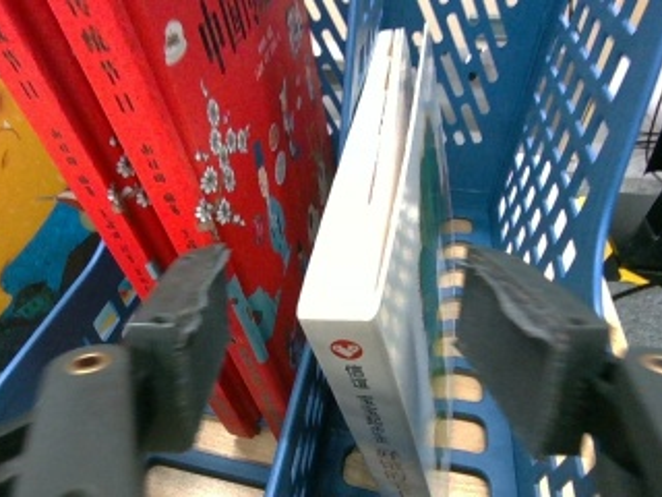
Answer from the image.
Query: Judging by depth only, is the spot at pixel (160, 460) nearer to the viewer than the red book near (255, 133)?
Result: No.
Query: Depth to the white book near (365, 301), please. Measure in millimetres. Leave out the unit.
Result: 86
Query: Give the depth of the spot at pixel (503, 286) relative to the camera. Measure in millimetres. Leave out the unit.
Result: 82
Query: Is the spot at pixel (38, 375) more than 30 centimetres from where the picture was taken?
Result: No.
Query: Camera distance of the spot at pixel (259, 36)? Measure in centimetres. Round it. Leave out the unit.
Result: 15
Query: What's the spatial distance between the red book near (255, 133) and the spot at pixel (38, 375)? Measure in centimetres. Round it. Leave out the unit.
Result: 10
